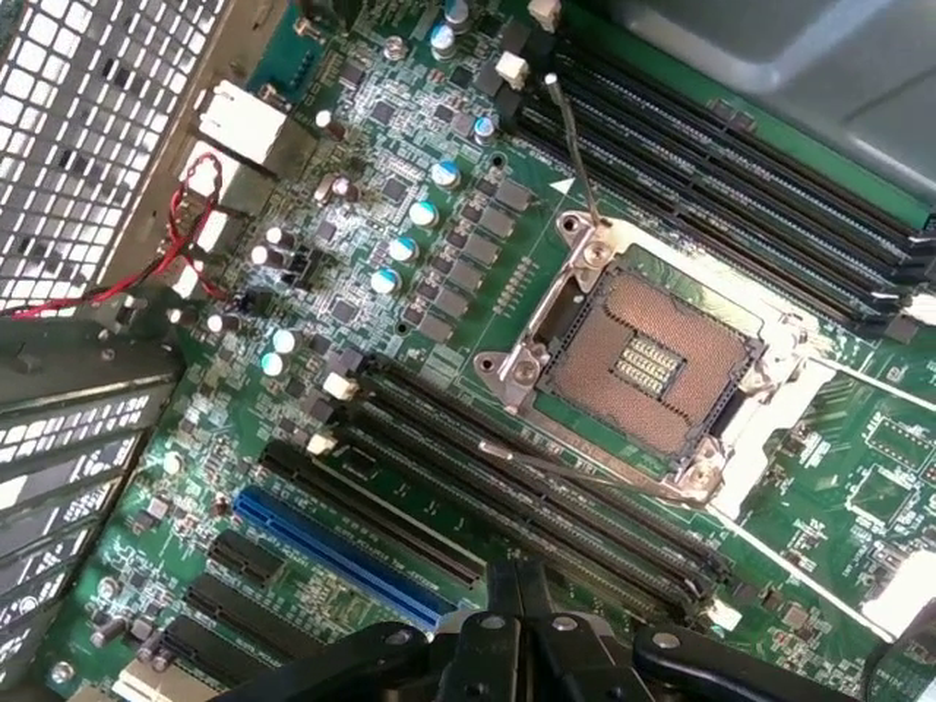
To fit around the processor socket located at x=651, y=366, the fingers should spread 2.3 in.
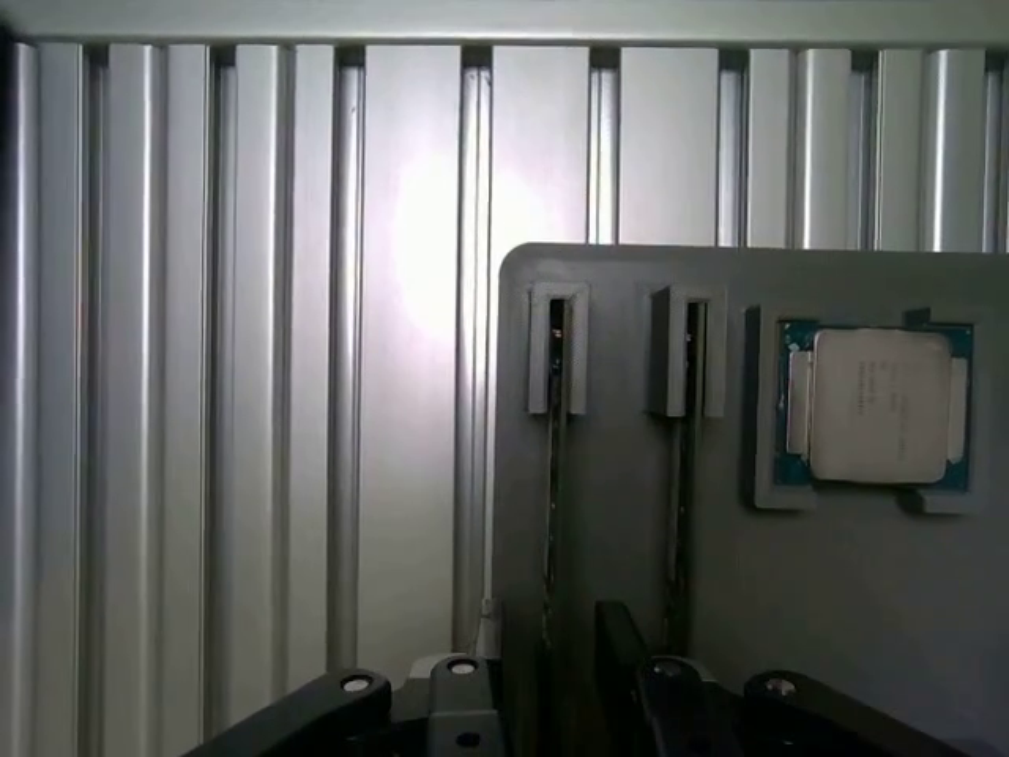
To fit around the square silver processor chip located at x=880, y=379, the fingers should spread 1.5 in.
